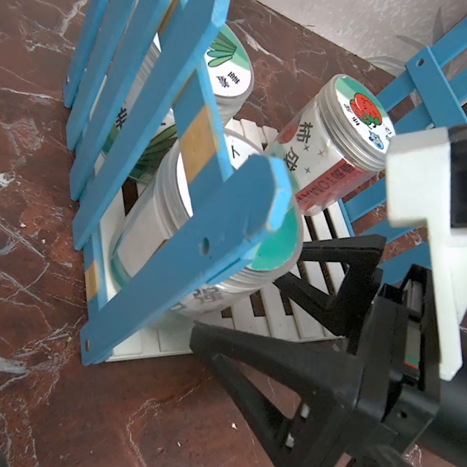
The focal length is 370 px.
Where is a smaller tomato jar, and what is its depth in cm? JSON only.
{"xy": [331, 146], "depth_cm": 29.5}
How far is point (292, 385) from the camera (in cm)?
14.8
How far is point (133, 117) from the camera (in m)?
0.169
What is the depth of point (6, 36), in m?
0.285
